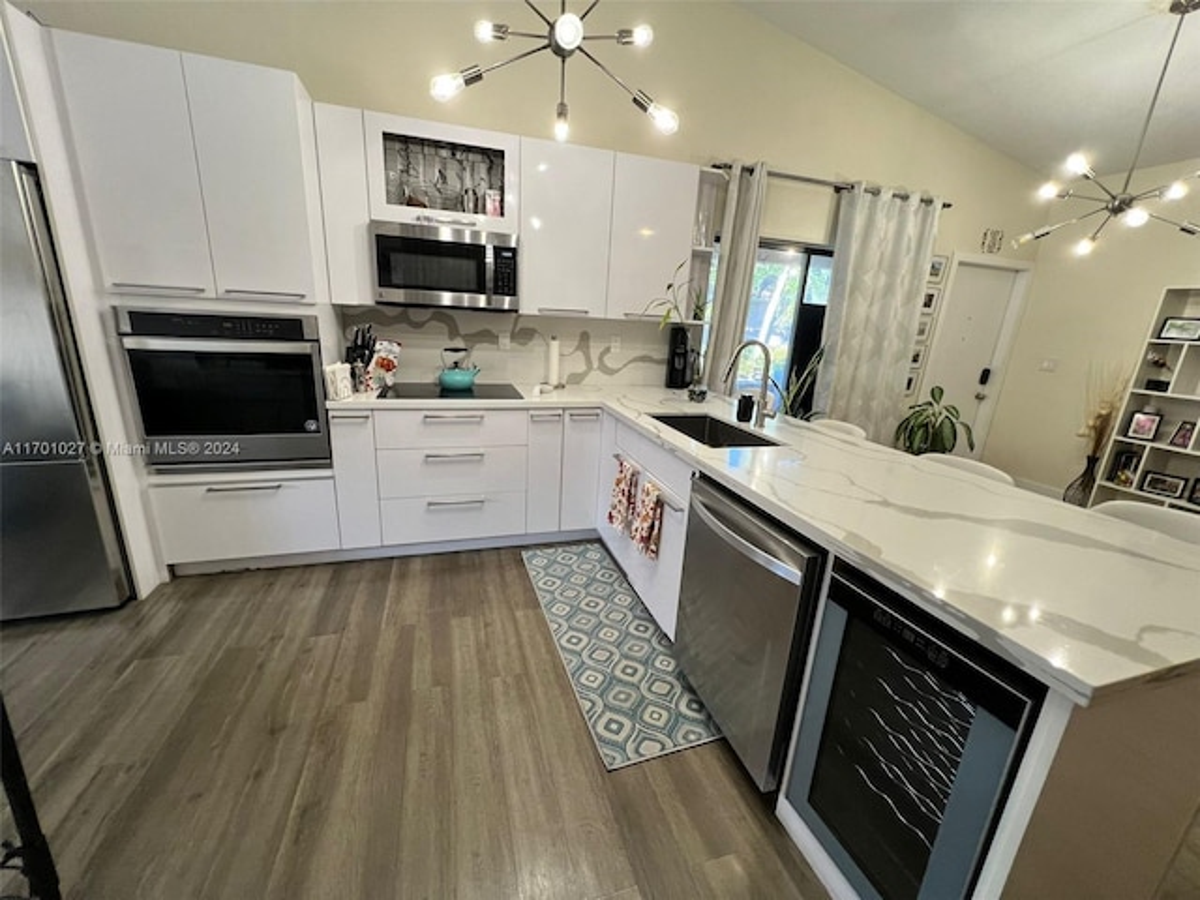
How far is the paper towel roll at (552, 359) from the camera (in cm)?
290.2
